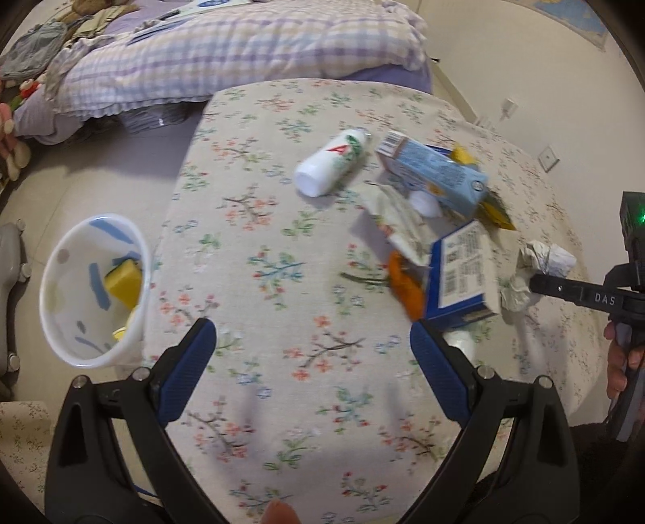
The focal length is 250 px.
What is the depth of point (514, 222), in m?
0.284
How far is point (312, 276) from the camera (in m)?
0.208
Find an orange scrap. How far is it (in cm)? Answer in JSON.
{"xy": [403, 286], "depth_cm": 19.5}
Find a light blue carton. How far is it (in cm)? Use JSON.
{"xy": [435, 169], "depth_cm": 20.4}
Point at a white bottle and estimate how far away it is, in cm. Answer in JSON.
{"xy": [331, 165], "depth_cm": 22.6}
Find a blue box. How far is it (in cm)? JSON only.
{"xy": [460, 278], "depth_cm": 16.5}
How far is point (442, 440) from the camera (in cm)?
14.8
